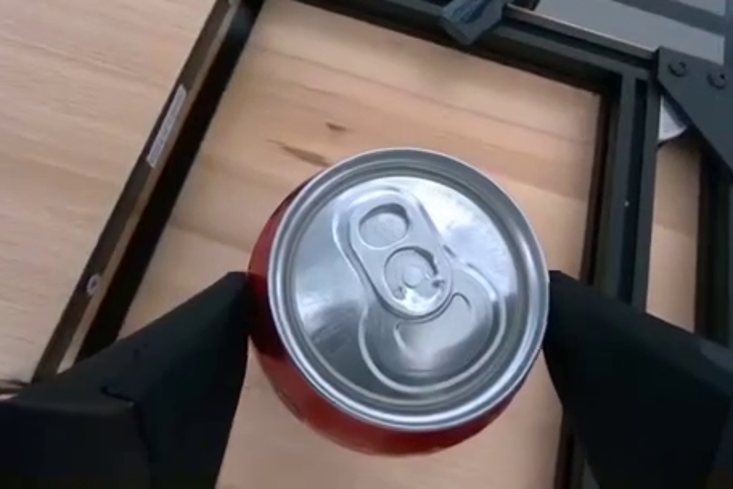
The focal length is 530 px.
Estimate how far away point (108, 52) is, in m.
0.20
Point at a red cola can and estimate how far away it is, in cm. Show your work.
Location: (399, 272)
Opposite edges: (398, 150), (398, 454)
Apparent size = 454 - 150 = 304 px
Actual size ≈ 5.6 cm
Distance from the camera = focal length * actual size / apparent size = 530 * 5.6 / 304 = 9.8 cm
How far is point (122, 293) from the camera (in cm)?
20.8
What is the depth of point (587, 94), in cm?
27.4
